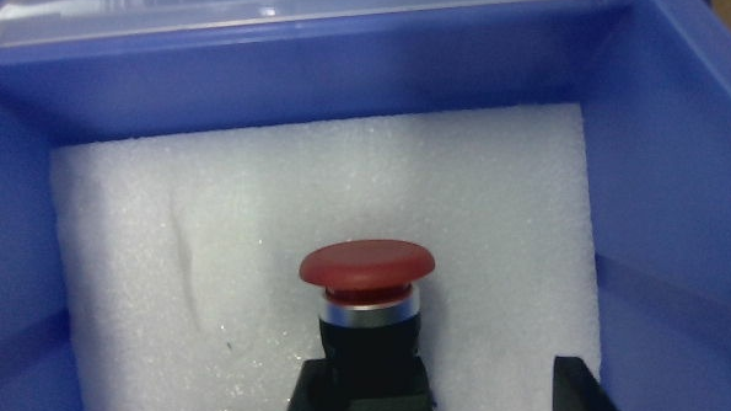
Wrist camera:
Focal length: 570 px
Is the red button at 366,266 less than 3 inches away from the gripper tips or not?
yes
